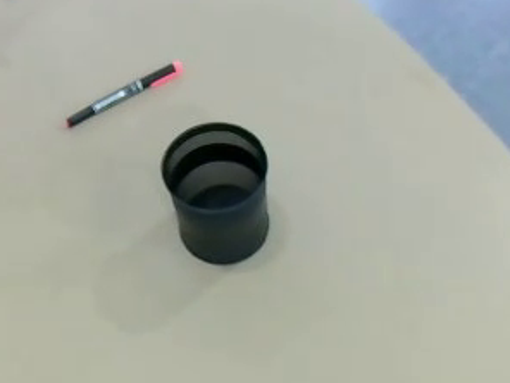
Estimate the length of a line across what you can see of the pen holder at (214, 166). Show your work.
Actual size ≈ 11.9 cm
Edges: (213, 123), (217, 262)
Apparent size = √((217 − 213)² + (262 − 123)²) = 139 px
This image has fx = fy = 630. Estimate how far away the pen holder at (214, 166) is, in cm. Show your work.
Distance from the camera = focal length × actual size / apparent size = 630 × 11.9 / 139 = 53.9 cm
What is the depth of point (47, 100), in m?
0.639
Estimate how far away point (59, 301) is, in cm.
54.9
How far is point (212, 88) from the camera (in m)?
0.628
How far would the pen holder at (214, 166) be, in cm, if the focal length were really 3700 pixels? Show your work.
Distance from the camera = focal length × actual size / apparent size = 3700 × 11.9 / 139 = 316.8 cm
